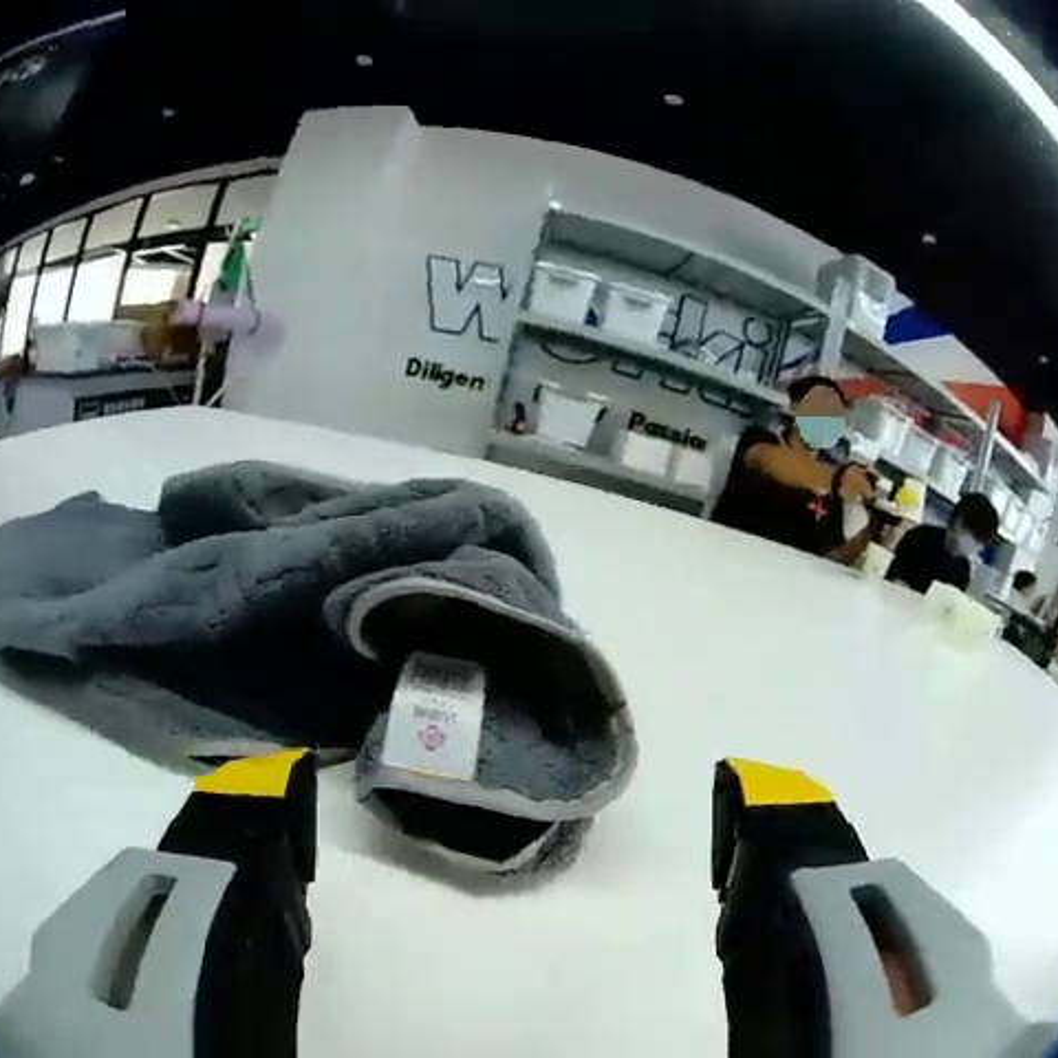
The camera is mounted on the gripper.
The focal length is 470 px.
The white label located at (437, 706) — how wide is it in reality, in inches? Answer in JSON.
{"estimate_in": 1.3}
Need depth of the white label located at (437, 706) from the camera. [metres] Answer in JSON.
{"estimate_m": 0.155}
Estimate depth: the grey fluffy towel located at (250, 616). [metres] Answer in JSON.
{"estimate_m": 0.171}
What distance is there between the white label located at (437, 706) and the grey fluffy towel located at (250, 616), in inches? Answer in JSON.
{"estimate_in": 3.4}
